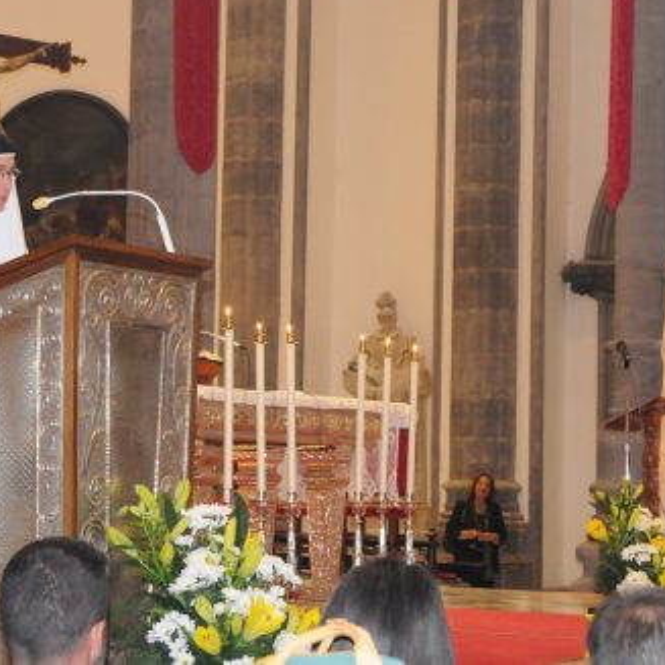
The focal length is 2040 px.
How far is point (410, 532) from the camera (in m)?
6.602
